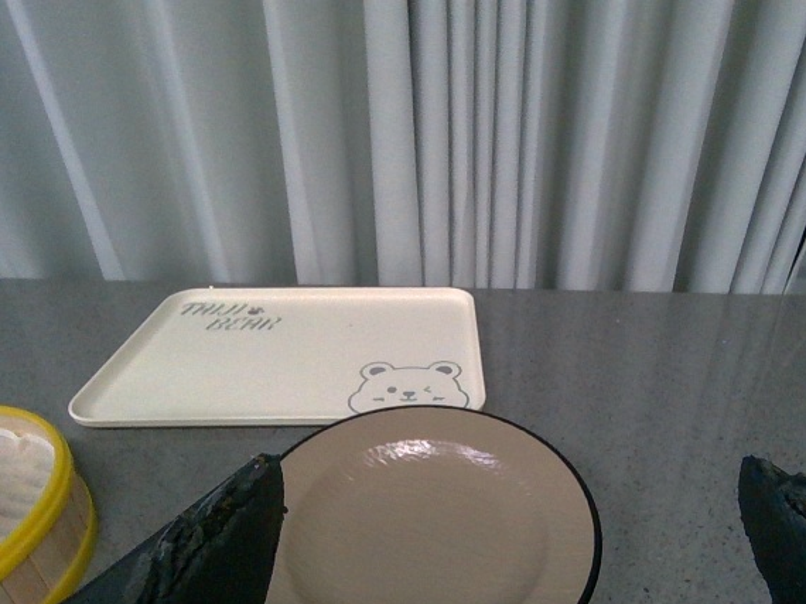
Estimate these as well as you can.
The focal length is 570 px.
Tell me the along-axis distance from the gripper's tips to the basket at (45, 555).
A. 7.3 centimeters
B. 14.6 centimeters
B.

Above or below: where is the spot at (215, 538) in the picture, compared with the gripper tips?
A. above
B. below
B.

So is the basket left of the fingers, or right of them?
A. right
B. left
B.

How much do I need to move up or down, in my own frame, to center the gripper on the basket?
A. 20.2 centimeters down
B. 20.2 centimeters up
A.

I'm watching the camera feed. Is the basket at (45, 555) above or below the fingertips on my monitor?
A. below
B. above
A.

